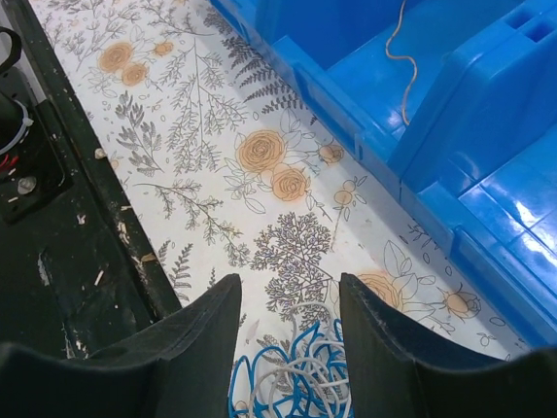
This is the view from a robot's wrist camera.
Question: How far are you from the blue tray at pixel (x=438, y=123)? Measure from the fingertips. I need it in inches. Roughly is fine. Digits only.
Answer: 4

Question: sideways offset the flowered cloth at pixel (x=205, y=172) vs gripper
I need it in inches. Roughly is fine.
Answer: left 3

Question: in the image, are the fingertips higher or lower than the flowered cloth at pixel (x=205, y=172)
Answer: lower

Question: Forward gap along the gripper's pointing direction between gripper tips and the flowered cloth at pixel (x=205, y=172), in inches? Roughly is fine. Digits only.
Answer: 6

